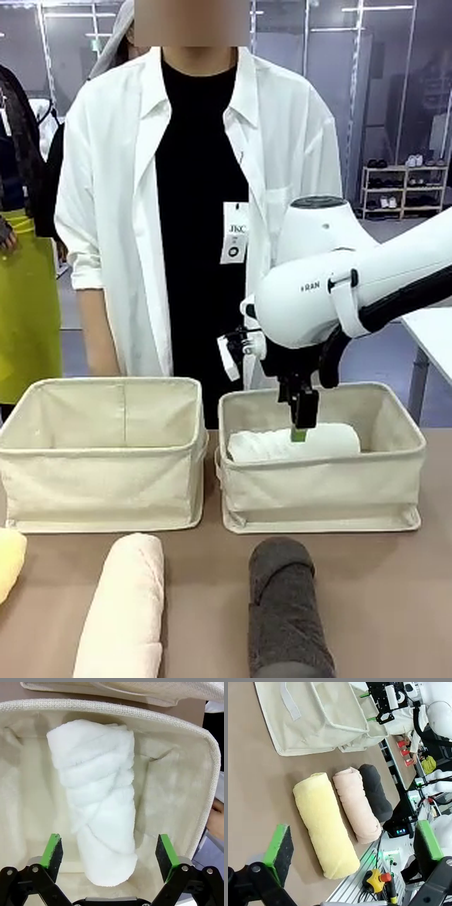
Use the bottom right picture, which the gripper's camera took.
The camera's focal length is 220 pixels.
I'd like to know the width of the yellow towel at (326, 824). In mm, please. 73 mm
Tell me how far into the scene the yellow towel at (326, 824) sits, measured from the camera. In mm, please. 423 mm
